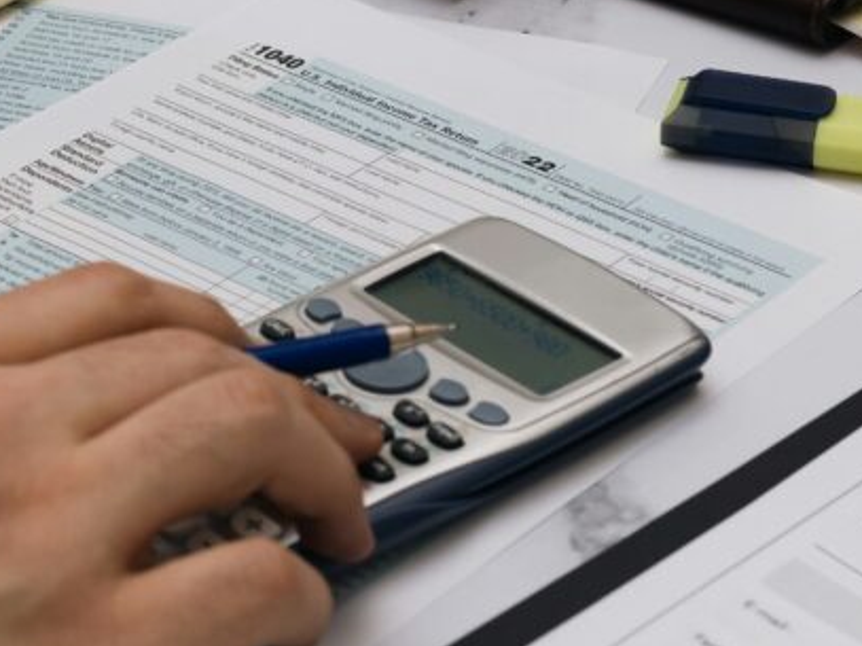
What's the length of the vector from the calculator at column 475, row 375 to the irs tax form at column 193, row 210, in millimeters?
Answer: My estimate is 105 mm.
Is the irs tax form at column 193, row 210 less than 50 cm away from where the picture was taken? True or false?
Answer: false
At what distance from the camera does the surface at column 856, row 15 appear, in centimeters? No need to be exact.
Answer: Its depth is about 79 cm.
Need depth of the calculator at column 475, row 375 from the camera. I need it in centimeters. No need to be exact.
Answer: Estimated at 67 cm.
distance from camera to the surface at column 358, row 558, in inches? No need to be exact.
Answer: It's 25 in away.
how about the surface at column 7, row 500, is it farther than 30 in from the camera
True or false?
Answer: false
